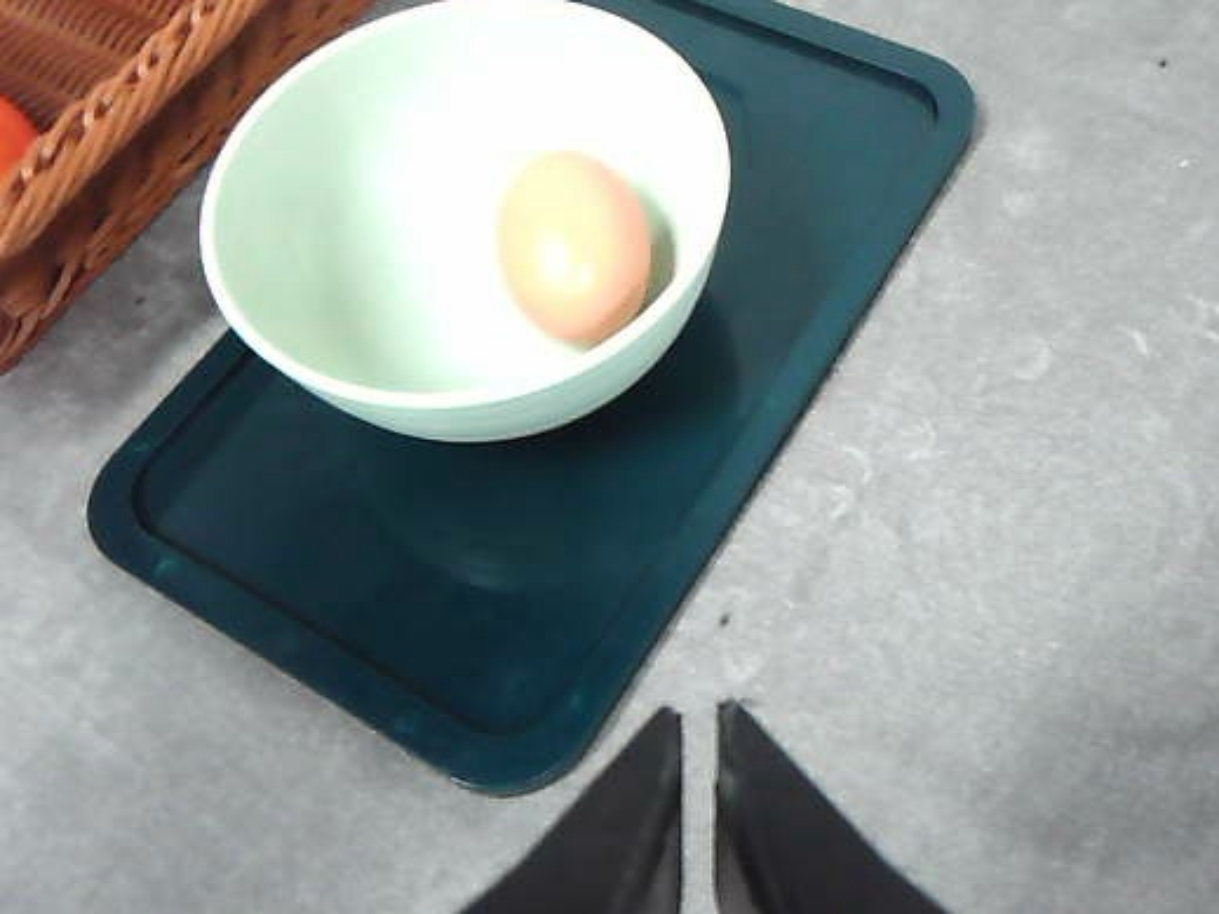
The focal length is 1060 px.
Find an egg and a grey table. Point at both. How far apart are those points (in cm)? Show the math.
Egg: pixel (576, 245), depth ≈ 28.3 cm
Grey table: pixel (1147, 513), depth ≈ 28.2 cm
Offset in the image plane ≈ 16.7 cm
Depth offset = 28.3 − 28.2 = 0.1 cm
Total distance = √(offset in the image plane² + depth offset²) = √(16.7² + 0.1²) = 16.7 cm
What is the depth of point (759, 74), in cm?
35.7
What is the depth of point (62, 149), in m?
0.28
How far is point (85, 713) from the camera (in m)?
0.28
